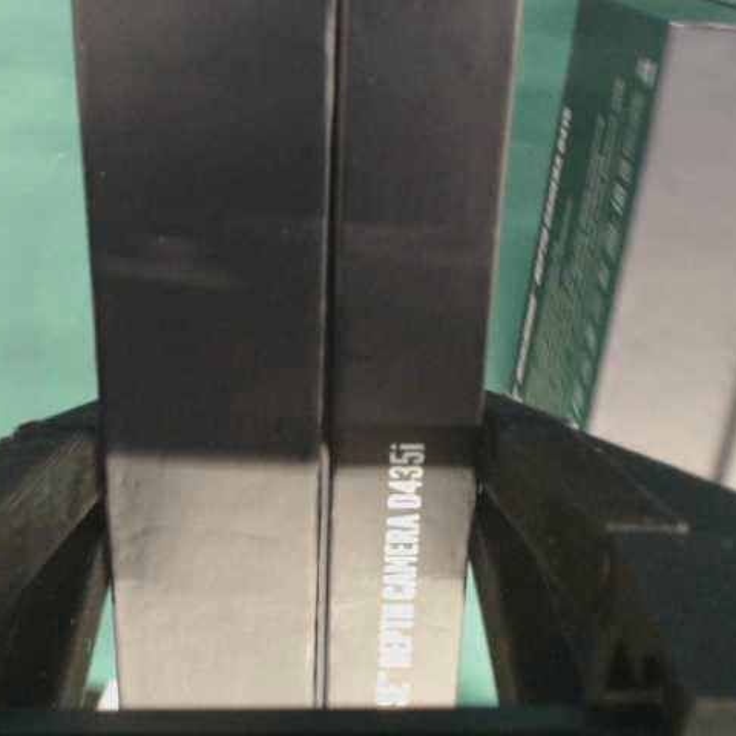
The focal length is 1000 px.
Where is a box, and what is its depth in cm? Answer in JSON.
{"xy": [423, 80], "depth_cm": 11.1}
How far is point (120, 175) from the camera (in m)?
0.116
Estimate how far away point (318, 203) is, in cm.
11.7
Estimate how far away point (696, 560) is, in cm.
8.7
